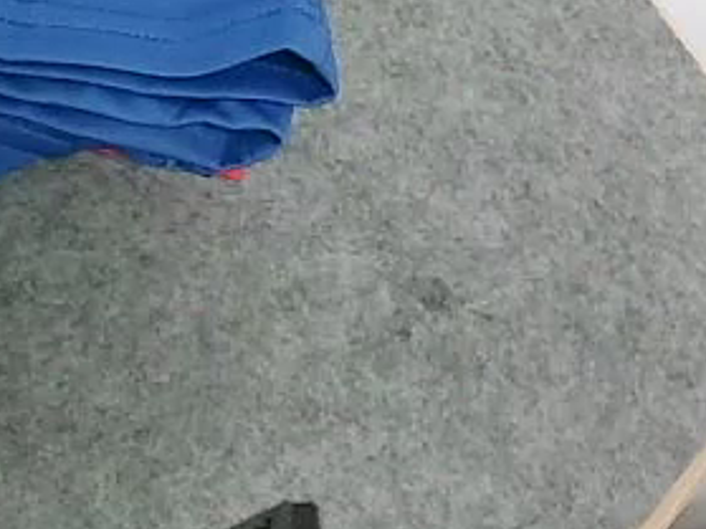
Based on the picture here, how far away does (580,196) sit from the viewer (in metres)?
0.423

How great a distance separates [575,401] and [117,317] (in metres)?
0.158

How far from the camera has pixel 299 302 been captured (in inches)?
13.50

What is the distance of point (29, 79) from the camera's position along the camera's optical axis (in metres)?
0.274

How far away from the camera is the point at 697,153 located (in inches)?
18.38

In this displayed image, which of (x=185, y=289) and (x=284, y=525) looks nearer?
(x=284, y=525)

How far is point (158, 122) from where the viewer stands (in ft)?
0.932

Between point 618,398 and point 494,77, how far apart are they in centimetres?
12.8

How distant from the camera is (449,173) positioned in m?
0.395

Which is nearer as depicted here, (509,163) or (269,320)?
(269,320)

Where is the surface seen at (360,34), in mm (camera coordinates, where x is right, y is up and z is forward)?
(3, 80, 403)

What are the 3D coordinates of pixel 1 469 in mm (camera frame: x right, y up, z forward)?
(-86, -50, 279)

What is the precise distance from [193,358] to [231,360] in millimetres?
12

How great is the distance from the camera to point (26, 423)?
287 millimetres

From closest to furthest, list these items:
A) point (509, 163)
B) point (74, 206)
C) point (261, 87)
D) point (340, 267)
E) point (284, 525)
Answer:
point (284, 525)
point (261, 87)
point (74, 206)
point (340, 267)
point (509, 163)

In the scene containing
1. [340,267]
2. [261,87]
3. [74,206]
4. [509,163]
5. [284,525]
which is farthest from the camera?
[509,163]

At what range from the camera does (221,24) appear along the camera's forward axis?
28.5cm

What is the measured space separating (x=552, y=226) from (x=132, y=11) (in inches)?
7.24

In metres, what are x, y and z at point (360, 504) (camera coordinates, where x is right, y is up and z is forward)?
(0.002, -0.069, 0.323)

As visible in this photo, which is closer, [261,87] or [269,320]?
[261,87]

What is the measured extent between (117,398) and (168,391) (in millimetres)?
14

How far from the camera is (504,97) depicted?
1.396 ft

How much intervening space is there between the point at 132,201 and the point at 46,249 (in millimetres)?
31
